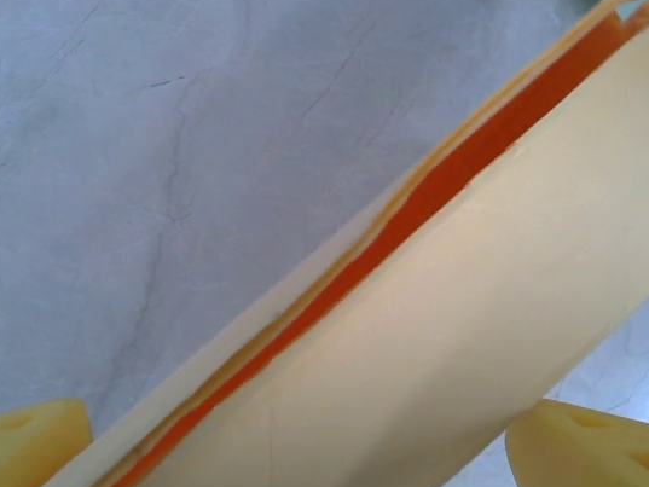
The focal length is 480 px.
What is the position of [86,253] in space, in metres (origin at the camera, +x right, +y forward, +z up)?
(-0.113, 0.218, -0.005)

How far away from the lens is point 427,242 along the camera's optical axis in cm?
7.9

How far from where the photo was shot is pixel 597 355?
192 mm

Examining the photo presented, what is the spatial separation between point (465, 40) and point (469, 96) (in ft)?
0.087

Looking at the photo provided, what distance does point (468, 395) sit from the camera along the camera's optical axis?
8.4 centimetres

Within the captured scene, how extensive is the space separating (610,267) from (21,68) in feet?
0.898

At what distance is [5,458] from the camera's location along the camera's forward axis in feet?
0.214

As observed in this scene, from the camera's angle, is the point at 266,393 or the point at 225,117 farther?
the point at 225,117

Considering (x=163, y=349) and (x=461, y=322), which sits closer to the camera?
(x=461, y=322)

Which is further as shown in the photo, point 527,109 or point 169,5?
point 169,5

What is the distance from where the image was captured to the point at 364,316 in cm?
7.8

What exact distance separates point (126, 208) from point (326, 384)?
0.175 m

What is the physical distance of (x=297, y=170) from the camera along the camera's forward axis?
21.4 cm

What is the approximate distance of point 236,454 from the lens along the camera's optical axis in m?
0.075

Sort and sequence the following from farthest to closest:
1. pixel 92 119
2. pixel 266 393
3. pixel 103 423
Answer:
pixel 92 119
pixel 103 423
pixel 266 393

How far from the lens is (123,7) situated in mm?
234

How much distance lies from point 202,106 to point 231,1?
2.17 inches

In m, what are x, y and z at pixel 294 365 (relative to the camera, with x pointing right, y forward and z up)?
(-0.005, 0.076, -0.020)

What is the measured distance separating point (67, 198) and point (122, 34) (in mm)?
88

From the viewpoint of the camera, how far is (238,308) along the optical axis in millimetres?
207

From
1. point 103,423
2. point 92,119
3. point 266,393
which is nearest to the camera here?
point 266,393

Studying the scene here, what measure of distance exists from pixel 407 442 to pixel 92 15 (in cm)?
25.5

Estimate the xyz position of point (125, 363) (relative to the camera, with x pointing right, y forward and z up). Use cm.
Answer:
(-9.0, 20.9, -5.4)
